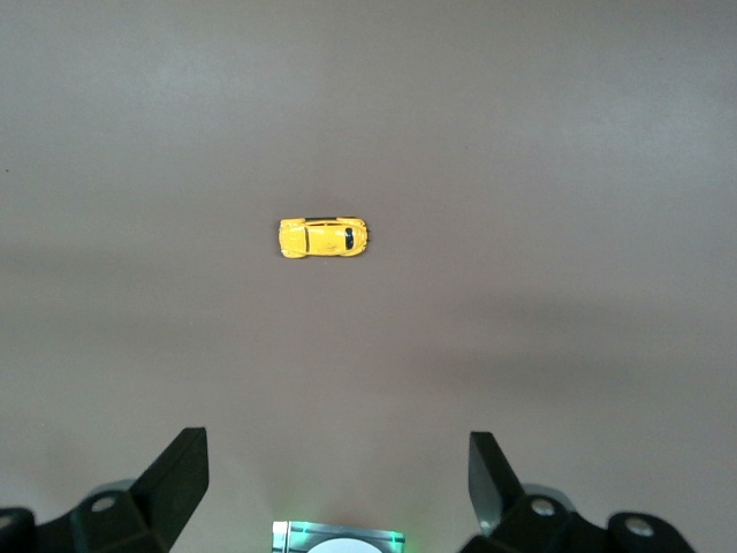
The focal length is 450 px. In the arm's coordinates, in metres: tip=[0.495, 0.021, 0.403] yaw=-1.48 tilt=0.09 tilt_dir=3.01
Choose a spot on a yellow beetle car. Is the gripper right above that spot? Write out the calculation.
Yellow beetle car: pixel (341, 236)
Spot straight below the gripper: (366, 259)
Gap right in the picture ≈ -0.027 m
Gap up in the picture ≈ 0.033 m
Picture right, in the arm's axes = (cos(yaw), sin(yaw)) = (cos(-1.48), sin(-1.48)) = (0.091, -0.996)
Picture up, in the arm's axes = (-sin(yaw), cos(yaw)) = (0.996, 0.091)
Move = gap right × picture right + gap up × picture up = -0.027 × (0.091, -0.996) + 0.033 × (0.996, 0.091) = (0.030, 0.030) m
Target = tip + move = (0.495, 0.021) + (0.030, 0.030) = (0.525, 0.051) m
Distance to move = √(0.030² + 0.030²) = 0.042 m
Lined up (within 0.02 m)? 0.042 ≥ 0.02, so no
